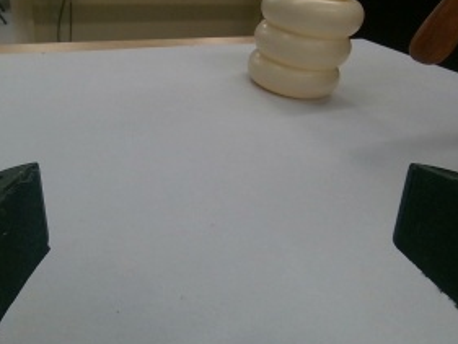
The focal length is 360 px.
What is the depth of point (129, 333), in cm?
14.9
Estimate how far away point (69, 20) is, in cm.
147.7
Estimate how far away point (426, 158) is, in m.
0.310
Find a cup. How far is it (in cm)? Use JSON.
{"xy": [303, 43], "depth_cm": 35.0}
